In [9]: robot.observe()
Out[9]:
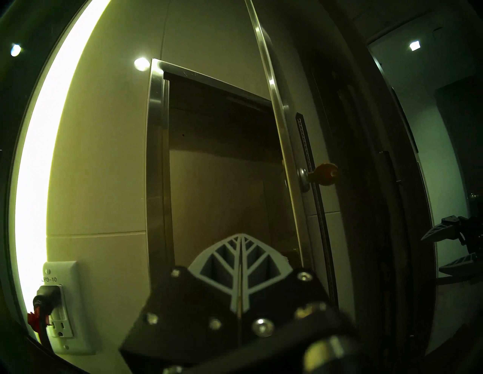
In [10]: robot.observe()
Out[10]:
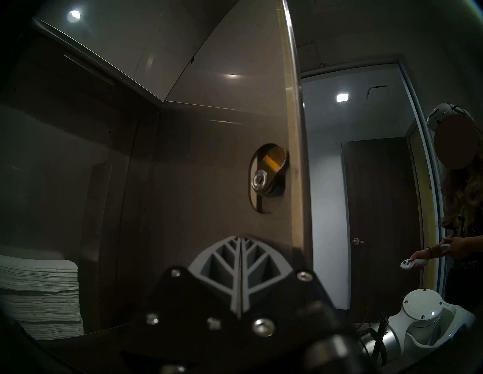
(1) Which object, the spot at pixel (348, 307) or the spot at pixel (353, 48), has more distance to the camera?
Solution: spot at pixel (348, 307)
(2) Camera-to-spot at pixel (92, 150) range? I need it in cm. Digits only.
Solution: 37.1
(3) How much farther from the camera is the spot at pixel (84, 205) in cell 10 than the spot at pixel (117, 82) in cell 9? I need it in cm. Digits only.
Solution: 9.5
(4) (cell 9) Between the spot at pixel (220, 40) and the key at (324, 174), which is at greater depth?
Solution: spot at pixel (220, 40)
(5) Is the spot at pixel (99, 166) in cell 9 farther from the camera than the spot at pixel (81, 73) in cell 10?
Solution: no
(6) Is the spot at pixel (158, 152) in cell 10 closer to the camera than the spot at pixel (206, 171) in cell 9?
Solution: yes
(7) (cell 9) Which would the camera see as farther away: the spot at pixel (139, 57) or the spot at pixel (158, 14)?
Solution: spot at pixel (158, 14)
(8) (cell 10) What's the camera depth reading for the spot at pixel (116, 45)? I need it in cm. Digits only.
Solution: 32.0
